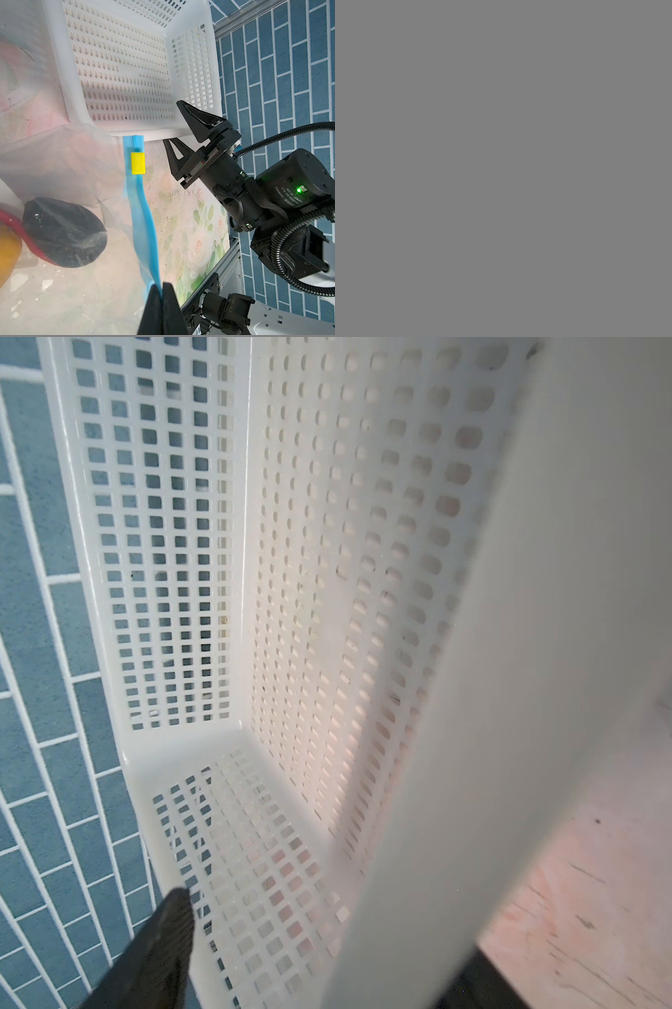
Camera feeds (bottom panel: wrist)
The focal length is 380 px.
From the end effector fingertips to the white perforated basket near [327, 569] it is 17 cm.
